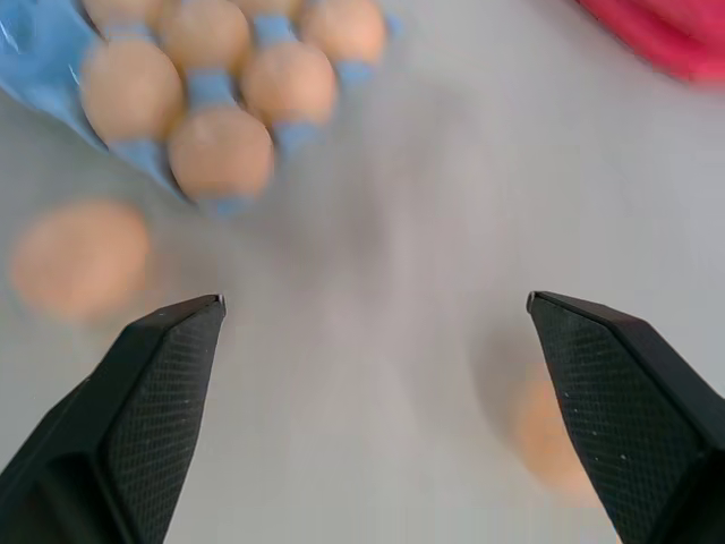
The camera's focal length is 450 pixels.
Check whether the distance from the camera to point [24, 453] is below 2 centimetres. (yes/no) Answer: no
Distance of point [549, 332] from the lens? Use centimeters. Digits only. Answer: 9.6
Now determine: point [141, 502] or point [573, 322], which is farther from the camera? Answer: point [573, 322]
What distance is point [580, 402] from the camera at? Use centimeters. Digits only. Answer: 8.1
Can you tell how far point [290, 95] is from the camera? Use centimeters. Digits only. Answer: 18.3
Depth reading at point [636, 348]? Use centimeters. Digits only. Answer: 6.8
